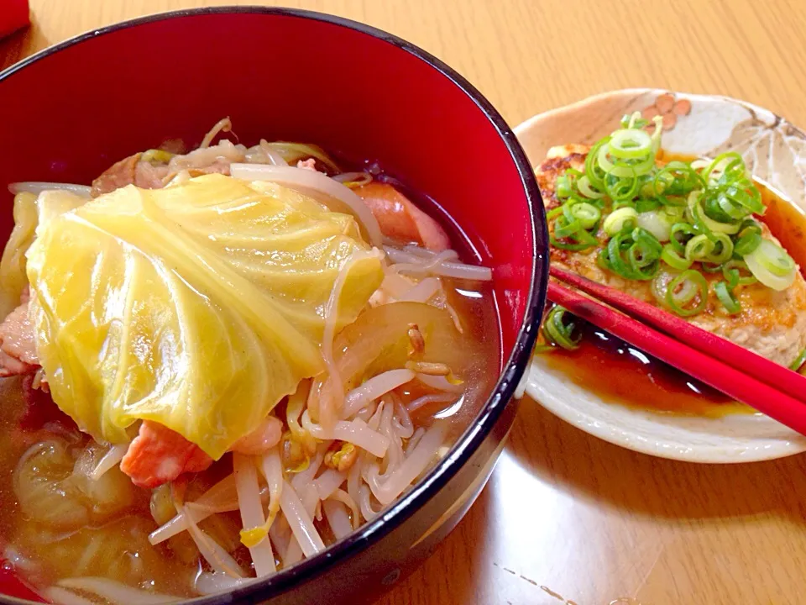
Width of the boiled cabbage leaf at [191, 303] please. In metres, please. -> 0.07 m
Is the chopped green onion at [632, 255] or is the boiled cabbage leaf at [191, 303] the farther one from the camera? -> the chopped green onion
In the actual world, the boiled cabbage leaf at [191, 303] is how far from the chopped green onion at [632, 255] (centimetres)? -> 14 cm
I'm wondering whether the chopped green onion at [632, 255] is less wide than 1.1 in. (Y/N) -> Y
